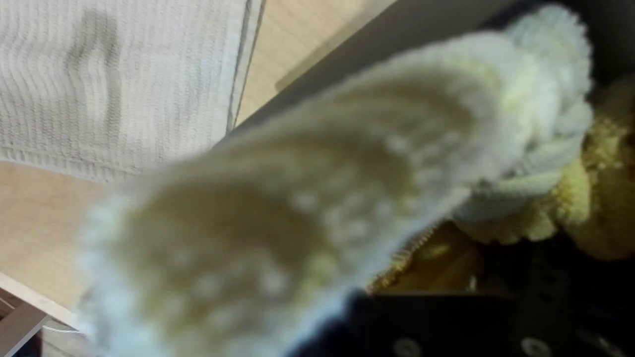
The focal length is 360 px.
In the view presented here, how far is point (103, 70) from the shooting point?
0.240 m

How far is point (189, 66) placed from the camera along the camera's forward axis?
0.238m

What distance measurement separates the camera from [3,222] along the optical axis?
0.947 feet

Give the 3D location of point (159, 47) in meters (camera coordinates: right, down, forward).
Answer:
(-0.103, -0.085, 0.234)

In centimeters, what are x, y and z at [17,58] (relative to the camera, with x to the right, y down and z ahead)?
(-19.4, -7.8, 23.4)

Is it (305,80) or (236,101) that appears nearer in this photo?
(305,80)

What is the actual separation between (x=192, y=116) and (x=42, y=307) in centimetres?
22.6

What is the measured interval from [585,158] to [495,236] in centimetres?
3.5

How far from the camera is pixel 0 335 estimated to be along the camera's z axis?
0.405 meters

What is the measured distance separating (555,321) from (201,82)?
23.0 cm

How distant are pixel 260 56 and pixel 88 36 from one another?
11.1cm

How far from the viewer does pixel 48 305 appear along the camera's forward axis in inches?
12.32

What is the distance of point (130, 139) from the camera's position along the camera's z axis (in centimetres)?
25.7

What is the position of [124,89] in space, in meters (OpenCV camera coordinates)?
(-0.131, -0.061, 0.245)

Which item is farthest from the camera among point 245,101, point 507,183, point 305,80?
point 245,101

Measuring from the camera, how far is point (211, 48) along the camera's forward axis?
23.3 cm

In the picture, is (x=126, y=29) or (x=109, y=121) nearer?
(x=126, y=29)

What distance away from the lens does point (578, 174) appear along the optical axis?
0.111 m

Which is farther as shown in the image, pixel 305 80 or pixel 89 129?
pixel 89 129

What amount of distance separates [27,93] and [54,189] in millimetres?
73

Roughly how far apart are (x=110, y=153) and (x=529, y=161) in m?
0.263

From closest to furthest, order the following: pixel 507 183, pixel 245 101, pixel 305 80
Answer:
pixel 507 183
pixel 305 80
pixel 245 101

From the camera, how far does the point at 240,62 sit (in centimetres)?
23.6
